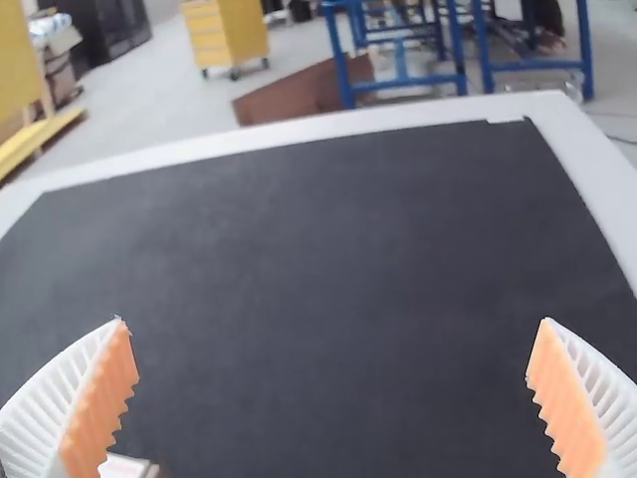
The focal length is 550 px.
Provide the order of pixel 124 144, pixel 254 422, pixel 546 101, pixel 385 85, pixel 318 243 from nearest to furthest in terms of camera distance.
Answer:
1. pixel 254 422
2. pixel 318 243
3. pixel 546 101
4. pixel 385 85
5. pixel 124 144

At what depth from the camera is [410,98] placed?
8.664 ft

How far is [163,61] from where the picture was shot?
15.383 feet

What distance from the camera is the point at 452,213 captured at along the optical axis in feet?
2.124

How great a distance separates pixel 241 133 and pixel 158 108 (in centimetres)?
278.0

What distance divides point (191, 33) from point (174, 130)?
105.7 centimetres

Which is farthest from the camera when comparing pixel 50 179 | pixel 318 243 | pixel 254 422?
pixel 50 179

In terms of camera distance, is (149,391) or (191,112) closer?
(149,391)

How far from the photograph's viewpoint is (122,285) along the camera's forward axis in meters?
0.651

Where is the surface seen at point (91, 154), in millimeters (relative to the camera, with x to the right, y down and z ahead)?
(-1449, -593, 3061)

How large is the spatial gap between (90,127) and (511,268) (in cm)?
370.3

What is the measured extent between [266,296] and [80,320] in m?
0.241

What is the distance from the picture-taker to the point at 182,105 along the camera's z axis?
3.427 meters

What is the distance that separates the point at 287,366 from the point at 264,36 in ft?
11.650

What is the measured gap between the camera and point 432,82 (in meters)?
2.509

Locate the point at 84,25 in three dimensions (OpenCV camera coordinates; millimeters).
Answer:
(-2511, -2344, 4702)

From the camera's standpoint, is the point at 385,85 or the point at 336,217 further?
the point at 385,85

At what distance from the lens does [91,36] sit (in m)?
4.794

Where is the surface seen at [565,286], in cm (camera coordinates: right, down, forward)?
(23.5, 3.5, 49.2)

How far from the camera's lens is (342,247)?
0.629m

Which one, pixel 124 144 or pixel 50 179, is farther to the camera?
pixel 124 144

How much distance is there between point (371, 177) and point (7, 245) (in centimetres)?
66.5

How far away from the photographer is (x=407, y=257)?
588mm
